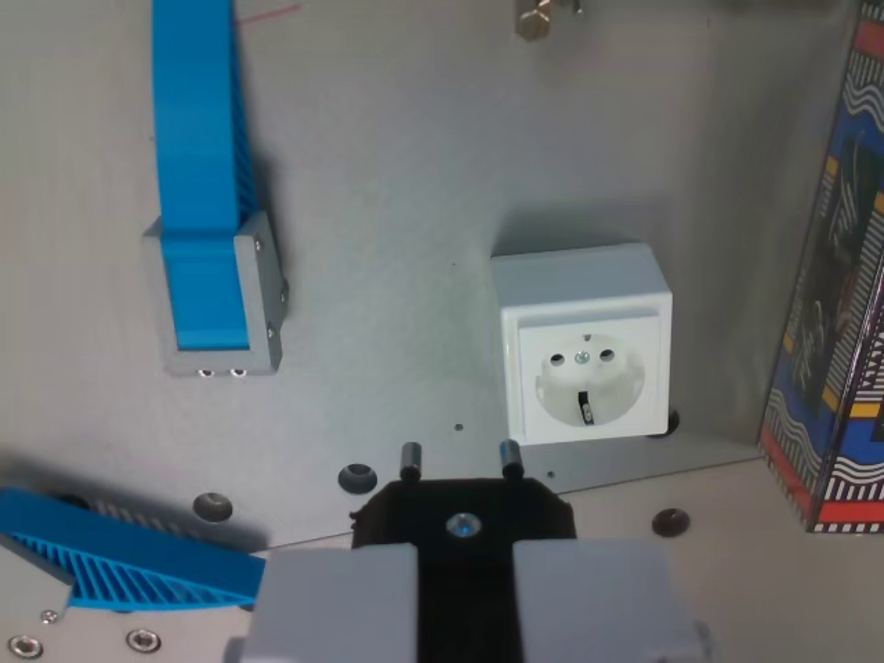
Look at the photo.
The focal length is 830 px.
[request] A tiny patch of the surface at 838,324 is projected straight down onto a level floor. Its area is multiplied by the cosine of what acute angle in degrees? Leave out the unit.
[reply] 88
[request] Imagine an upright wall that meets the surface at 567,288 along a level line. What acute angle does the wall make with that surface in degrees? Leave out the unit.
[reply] 3
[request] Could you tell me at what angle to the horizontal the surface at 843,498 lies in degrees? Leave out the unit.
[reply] 0
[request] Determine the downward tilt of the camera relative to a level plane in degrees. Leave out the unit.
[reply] 62
